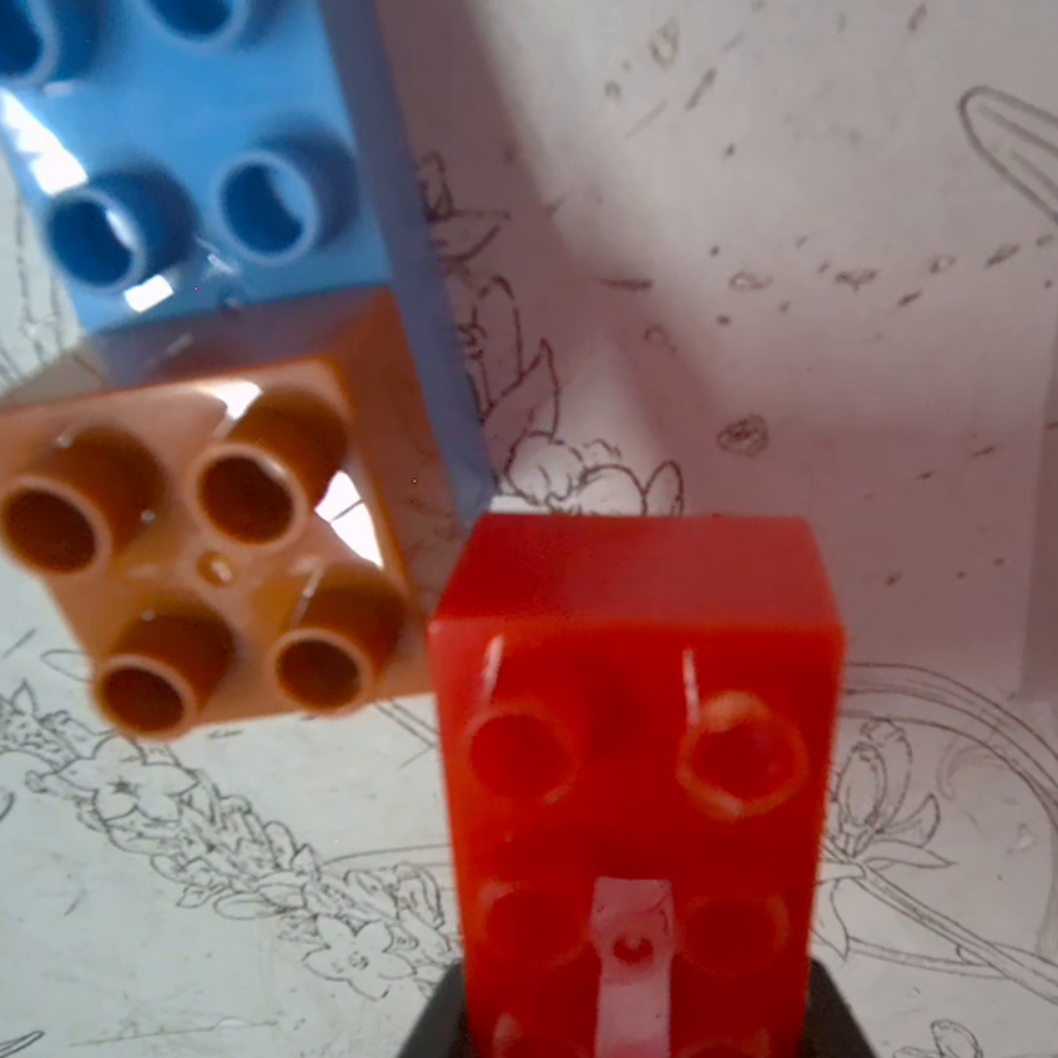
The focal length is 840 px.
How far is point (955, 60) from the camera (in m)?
0.089
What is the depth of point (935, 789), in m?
0.138
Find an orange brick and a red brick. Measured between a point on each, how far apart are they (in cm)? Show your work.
Orange brick: at (205, 549), depth ~ 7.0 cm
Red brick: at (629, 706), depth ~ 6.5 cm
Gap in the image plane ~ 3.7 cm
Depth gap = 7.0 - 6.5 = 0.5 cm
Total distance = sqrt(gap in the image plane**2 + depth gap**2) = sqrt(3.7**2 + 0.5**2) = 3.7 cm
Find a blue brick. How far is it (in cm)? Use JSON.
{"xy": [154, 82], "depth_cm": 7.2}
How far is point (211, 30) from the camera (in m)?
0.069
